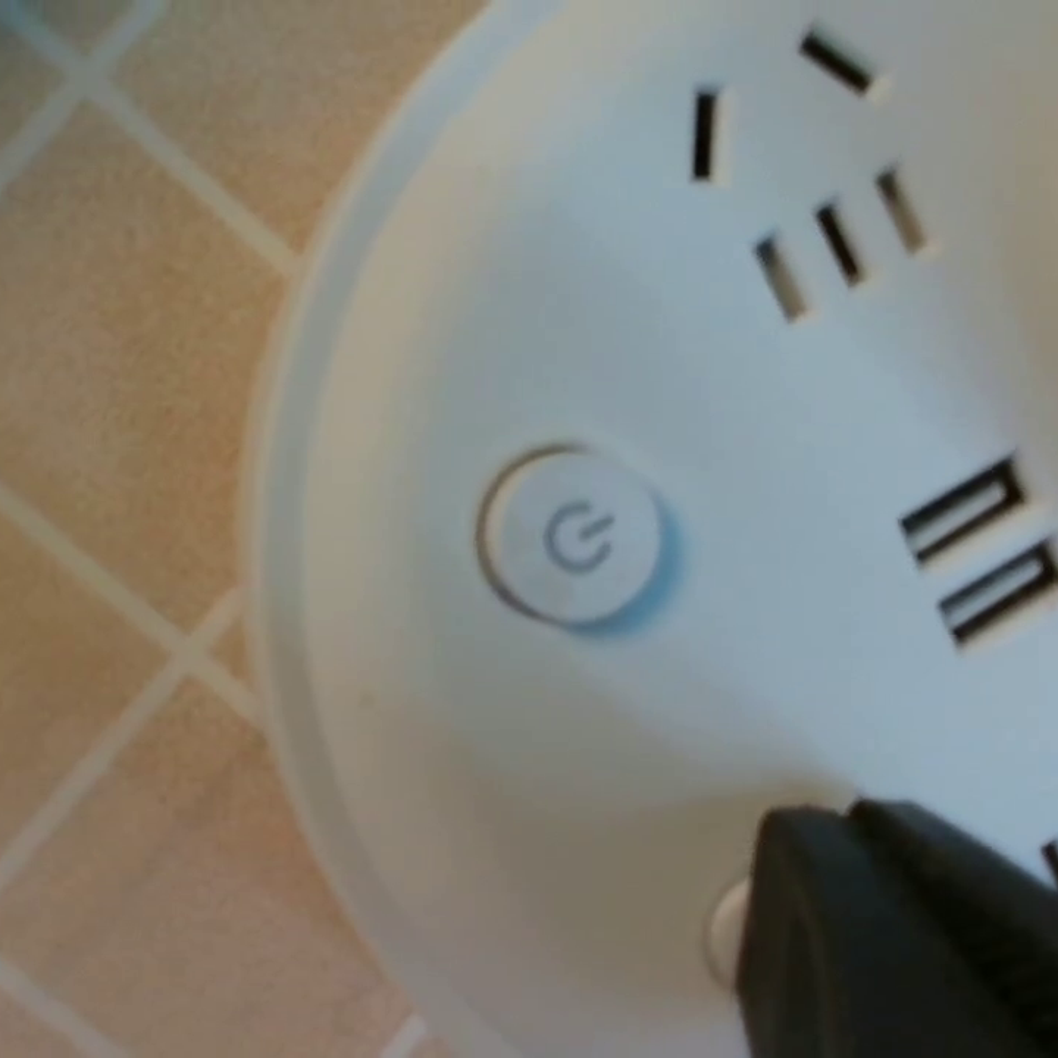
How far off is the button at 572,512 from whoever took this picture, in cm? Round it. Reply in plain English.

The estimated depth of the button at 572,512 from the camera is 11 centimeters.

